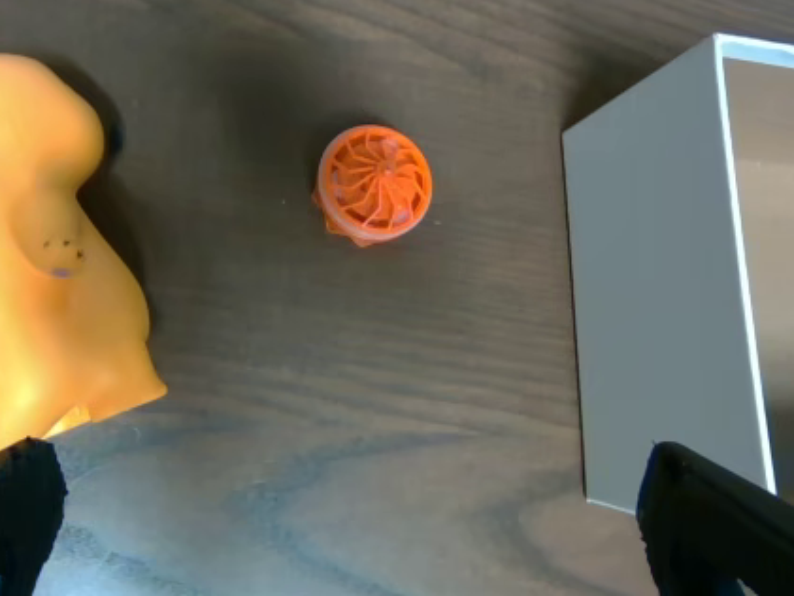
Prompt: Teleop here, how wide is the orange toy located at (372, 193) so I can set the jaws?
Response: 5.1 centimeters

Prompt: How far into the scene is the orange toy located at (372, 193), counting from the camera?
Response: 26.5 centimeters

